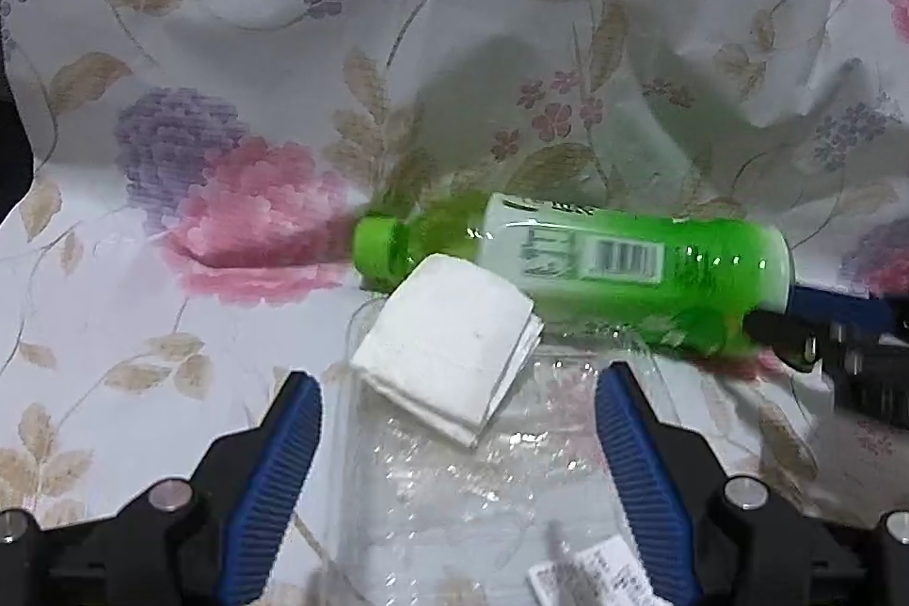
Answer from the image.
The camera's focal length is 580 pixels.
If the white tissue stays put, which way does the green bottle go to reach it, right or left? Left.
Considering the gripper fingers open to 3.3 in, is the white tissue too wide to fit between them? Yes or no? No.
